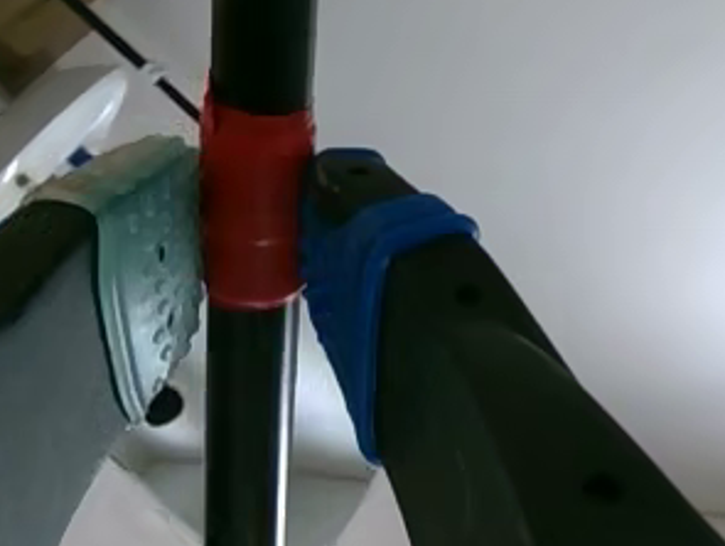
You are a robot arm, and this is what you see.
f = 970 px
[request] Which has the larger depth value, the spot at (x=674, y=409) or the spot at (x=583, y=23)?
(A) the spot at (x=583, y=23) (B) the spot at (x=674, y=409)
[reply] (B) the spot at (x=674, y=409)
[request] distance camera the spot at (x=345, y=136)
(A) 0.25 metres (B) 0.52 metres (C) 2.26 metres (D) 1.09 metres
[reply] (C) 2.26 metres
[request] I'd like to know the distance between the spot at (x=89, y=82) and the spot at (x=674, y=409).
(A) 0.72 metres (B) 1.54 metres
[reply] (B) 1.54 metres
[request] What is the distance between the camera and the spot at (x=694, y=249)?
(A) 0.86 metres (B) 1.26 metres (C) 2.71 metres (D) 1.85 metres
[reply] (D) 1.85 metres
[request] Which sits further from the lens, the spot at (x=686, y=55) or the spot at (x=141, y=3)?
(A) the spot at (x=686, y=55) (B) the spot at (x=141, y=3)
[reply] (B) the spot at (x=141, y=3)
